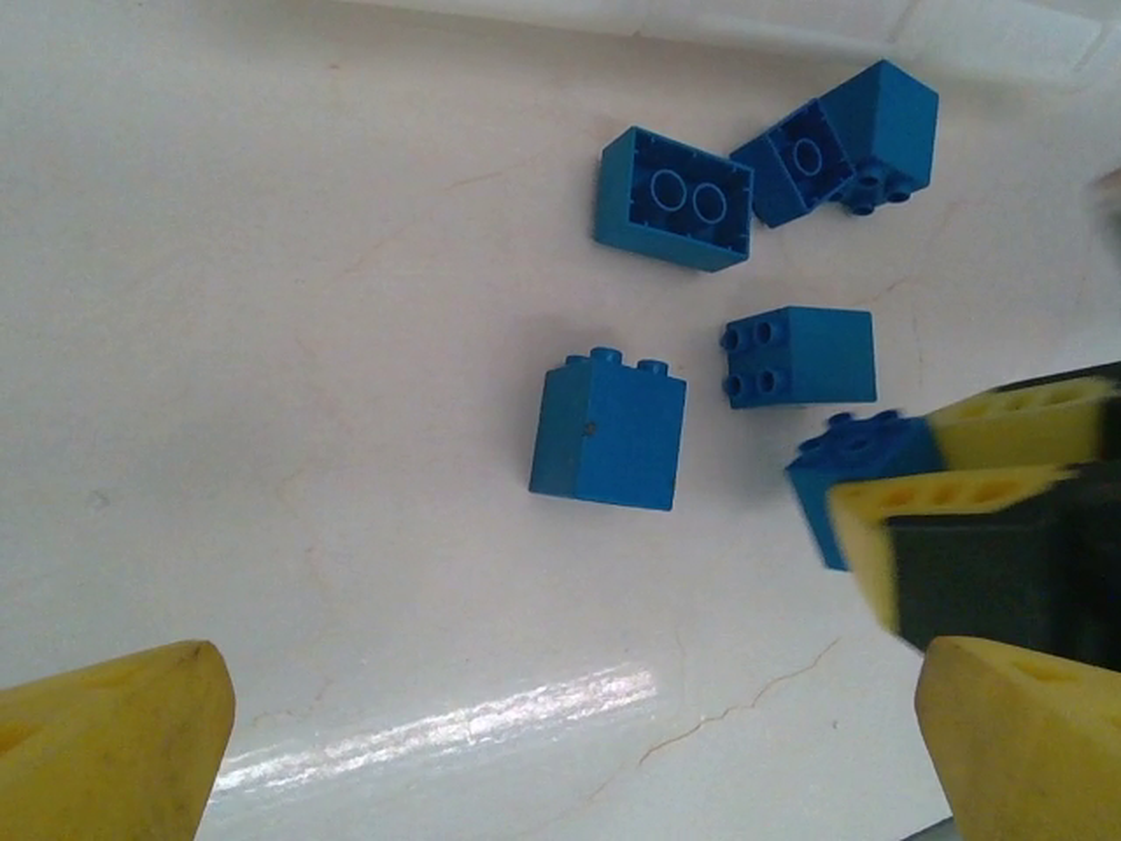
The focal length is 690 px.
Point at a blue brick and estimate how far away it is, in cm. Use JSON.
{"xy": [675, 202], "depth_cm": 21.8}
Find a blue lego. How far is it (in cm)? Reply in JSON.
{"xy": [608, 428], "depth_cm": 18.9}
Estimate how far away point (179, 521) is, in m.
0.169
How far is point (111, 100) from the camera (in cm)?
16.8
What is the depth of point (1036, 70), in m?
0.287
